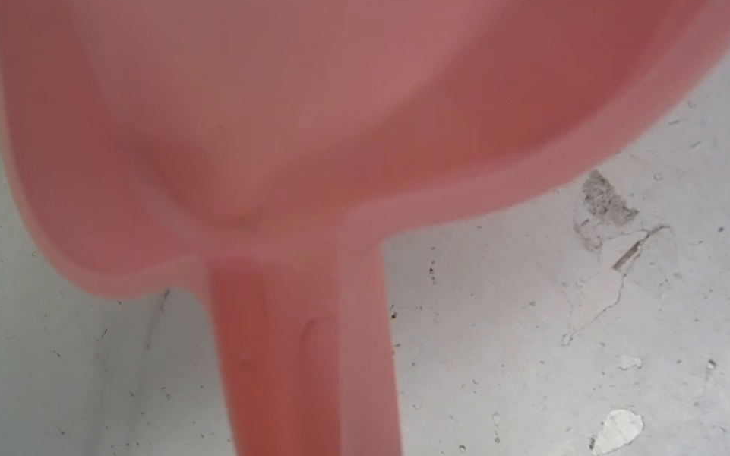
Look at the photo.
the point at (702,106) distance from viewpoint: 15.3 cm
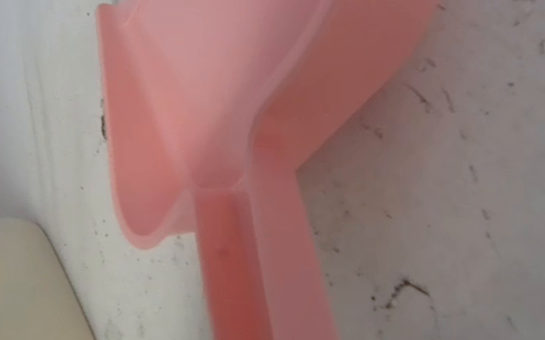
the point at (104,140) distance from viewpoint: 24.8 cm
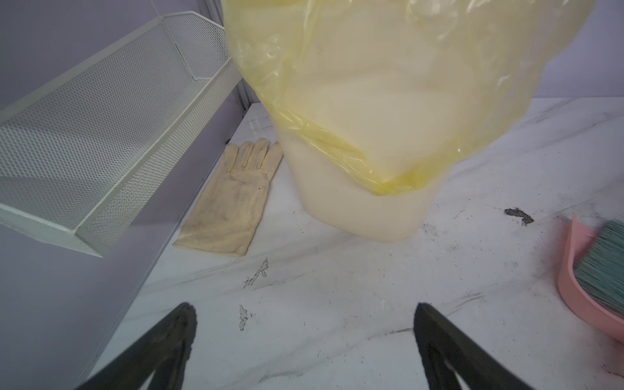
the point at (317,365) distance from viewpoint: 24.2 cm
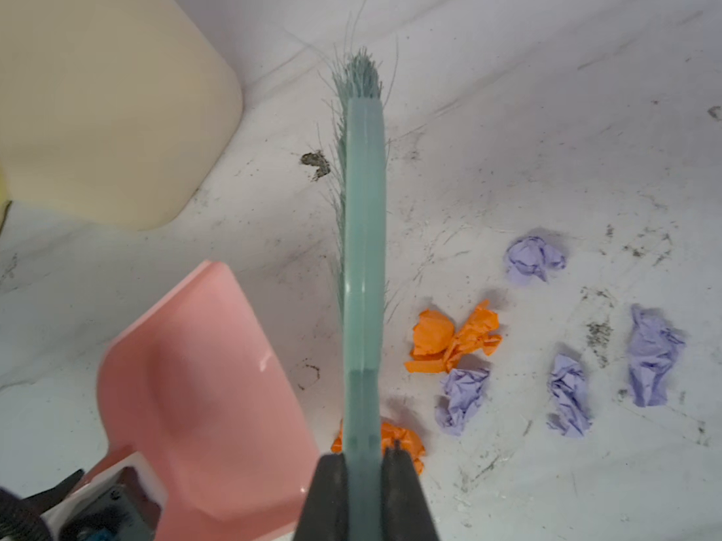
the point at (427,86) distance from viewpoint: 37.0 cm
